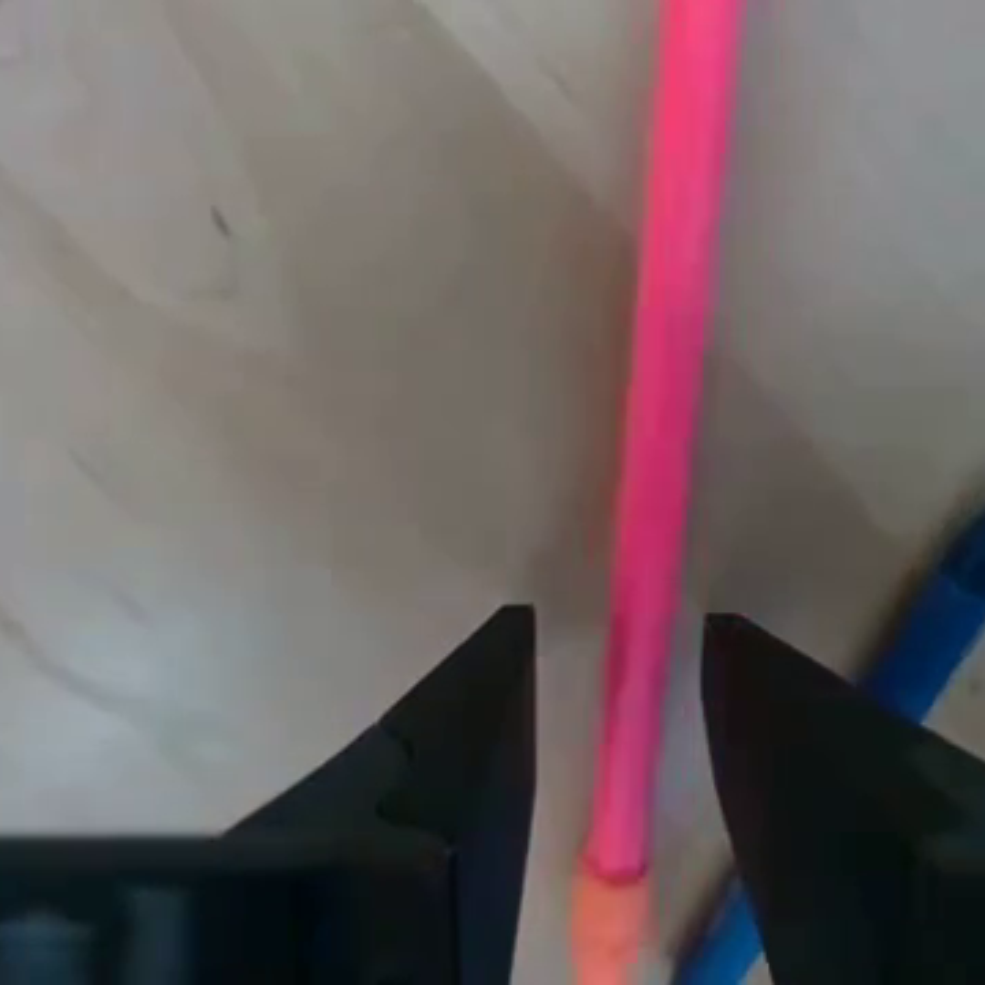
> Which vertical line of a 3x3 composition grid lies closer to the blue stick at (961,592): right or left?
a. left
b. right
b
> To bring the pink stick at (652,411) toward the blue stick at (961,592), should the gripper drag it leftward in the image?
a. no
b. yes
a
